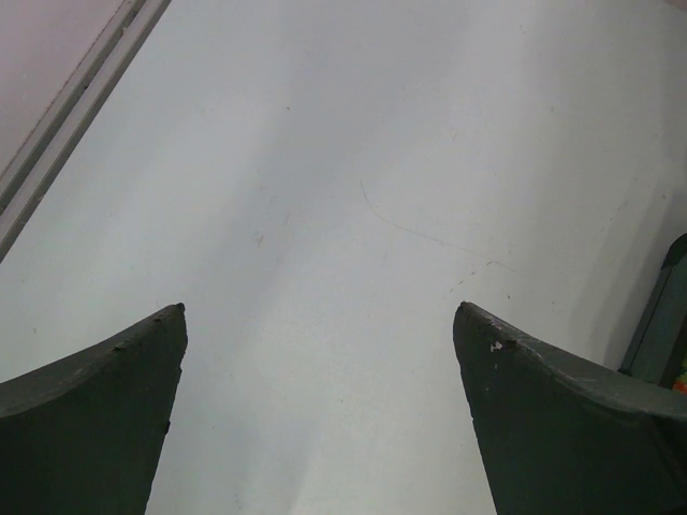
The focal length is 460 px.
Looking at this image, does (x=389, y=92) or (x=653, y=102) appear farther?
(x=653, y=102)

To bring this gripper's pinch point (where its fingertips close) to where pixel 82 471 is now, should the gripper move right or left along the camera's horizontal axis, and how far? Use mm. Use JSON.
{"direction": "left", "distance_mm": 41}

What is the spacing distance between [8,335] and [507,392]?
0.365 metres

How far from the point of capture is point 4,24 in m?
0.333

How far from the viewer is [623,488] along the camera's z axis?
2.68 inches

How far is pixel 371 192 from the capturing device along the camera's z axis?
0.416 metres

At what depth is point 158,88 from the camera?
0.401 metres

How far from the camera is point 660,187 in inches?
18.97

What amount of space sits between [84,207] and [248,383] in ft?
0.638

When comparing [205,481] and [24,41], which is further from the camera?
[24,41]

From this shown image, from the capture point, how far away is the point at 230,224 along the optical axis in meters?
0.384

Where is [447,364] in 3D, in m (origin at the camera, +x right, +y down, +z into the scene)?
(0.087, 0.090, 0.393)

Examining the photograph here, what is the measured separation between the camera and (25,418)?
2.65 inches

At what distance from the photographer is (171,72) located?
16.01 inches

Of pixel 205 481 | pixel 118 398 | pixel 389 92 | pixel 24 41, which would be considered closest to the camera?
pixel 118 398

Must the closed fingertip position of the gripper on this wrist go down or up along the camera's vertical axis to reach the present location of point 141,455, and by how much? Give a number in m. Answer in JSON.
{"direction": "down", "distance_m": 0.029}

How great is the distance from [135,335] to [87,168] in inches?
12.53

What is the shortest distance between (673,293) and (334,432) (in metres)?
0.319

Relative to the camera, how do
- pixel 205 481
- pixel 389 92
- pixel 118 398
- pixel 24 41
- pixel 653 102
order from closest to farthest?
pixel 118 398, pixel 205 481, pixel 24 41, pixel 389 92, pixel 653 102

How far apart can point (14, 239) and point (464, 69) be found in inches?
17.39

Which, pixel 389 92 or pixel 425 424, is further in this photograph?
pixel 389 92

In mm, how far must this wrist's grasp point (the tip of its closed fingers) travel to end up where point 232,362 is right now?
232

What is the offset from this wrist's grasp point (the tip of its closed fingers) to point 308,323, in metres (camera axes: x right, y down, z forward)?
(-0.021, 0.035, 0.228)

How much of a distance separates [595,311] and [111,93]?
47.6 centimetres

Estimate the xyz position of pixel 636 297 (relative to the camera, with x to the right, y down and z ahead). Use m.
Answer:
(0.276, 0.038, 0.445)

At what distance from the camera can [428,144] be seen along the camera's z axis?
440 mm

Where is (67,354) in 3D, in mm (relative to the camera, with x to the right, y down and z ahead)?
(-208, 73, 336)
